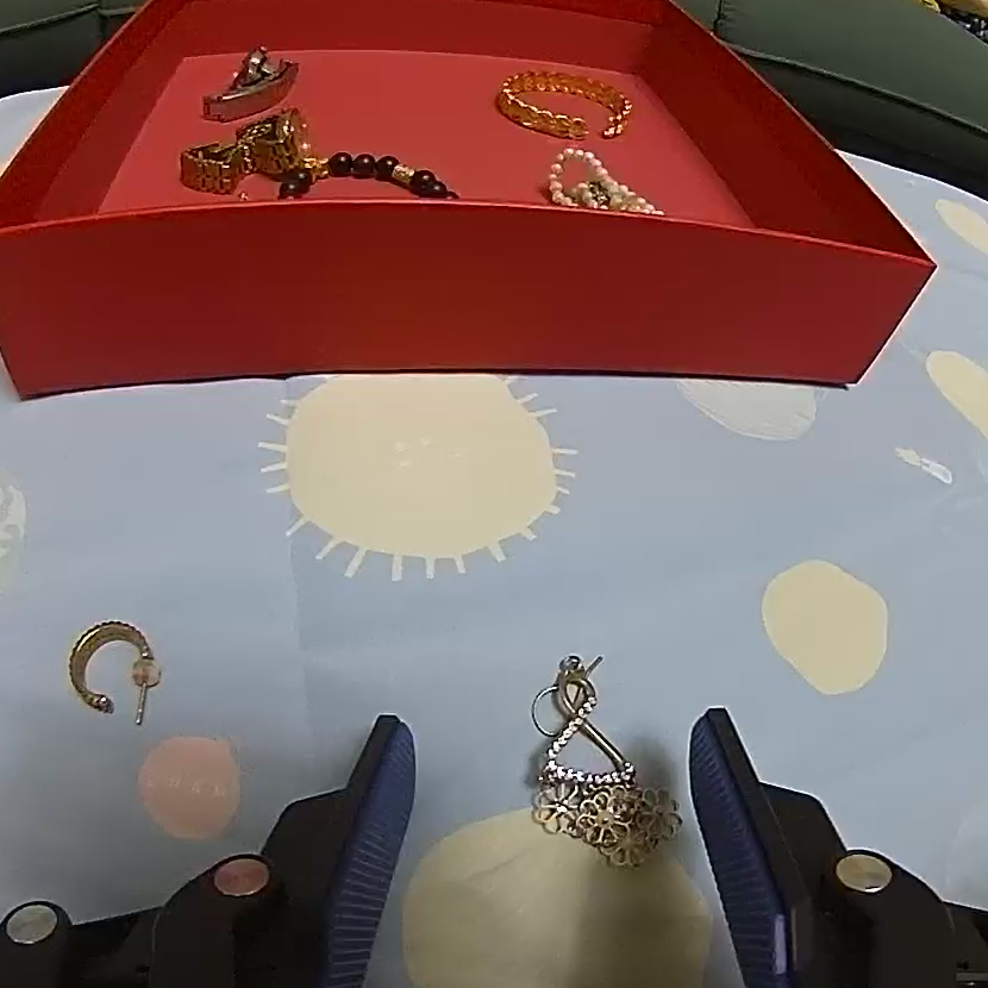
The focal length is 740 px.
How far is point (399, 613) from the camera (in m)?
0.141
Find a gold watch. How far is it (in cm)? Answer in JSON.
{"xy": [250, 152], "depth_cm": 20.8}
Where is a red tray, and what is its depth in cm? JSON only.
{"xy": [435, 325], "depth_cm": 16.3}
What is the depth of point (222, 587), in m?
0.135
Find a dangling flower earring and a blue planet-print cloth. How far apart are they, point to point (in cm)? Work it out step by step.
Dangling flower earring: at (604, 786), depth ~ 13.1 cm
Blue planet-print cloth: at (792, 492), depth ~ 18.2 cm
Difference across the image ~ 7.8 cm
Depth difference = 18.2 - 13.1 = 5.1 cm
Distance = sqrt(difference across the image**2 + depth difference**2) = sqrt(7.8**2 + 5.1**2) = 9.3 cm
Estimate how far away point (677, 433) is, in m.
0.184
